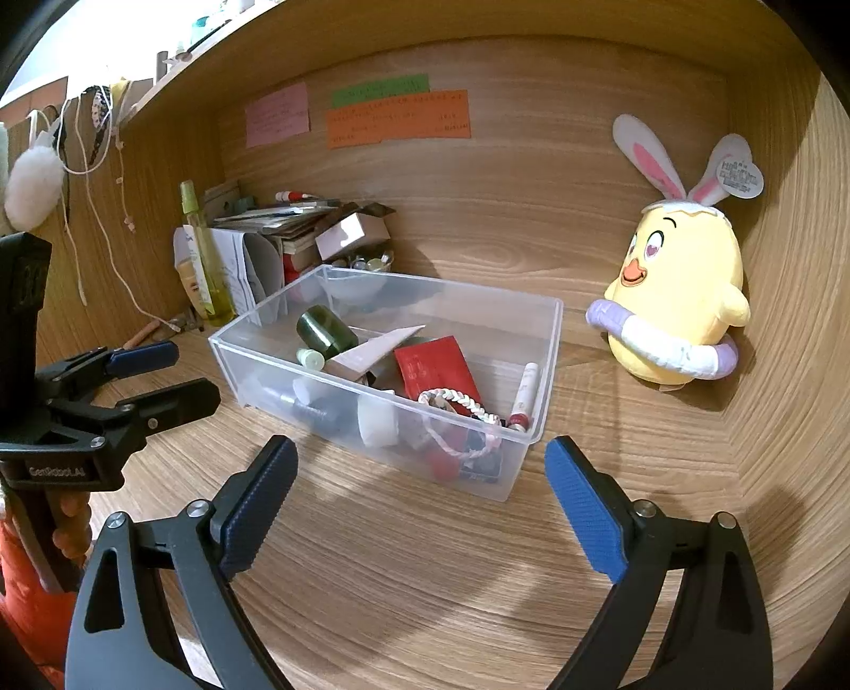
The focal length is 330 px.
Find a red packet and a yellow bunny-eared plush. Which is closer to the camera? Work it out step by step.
Red packet: pixel (429, 365), depth ≈ 27.4 cm
Yellow bunny-eared plush: pixel (680, 278), depth ≈ 19.3 cm
Comparison: 19.3 < 27.4
Answer: yellow bunny-eared plush
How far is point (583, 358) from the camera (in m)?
0.31
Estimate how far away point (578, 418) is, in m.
0.25
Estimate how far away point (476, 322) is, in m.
0.31
